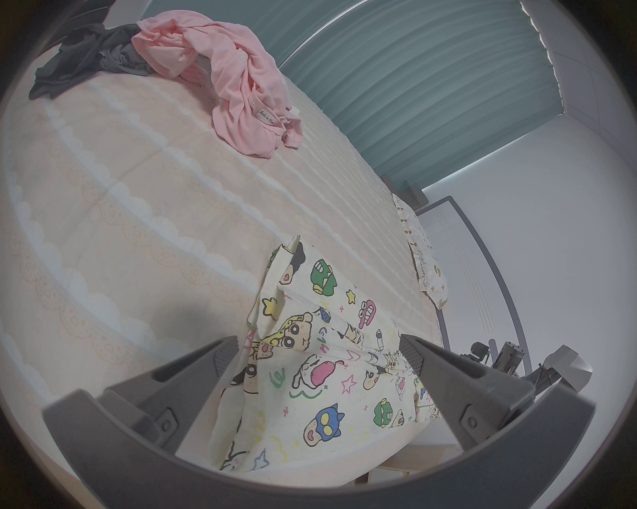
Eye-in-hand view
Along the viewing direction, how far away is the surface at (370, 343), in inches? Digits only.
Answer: 9.9
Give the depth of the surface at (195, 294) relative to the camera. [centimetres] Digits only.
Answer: 11.4
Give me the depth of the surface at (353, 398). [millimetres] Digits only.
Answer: 166
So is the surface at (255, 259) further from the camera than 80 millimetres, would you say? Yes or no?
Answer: yes
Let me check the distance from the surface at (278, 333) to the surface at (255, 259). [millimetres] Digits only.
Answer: 78
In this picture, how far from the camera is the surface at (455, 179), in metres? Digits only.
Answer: 1.288
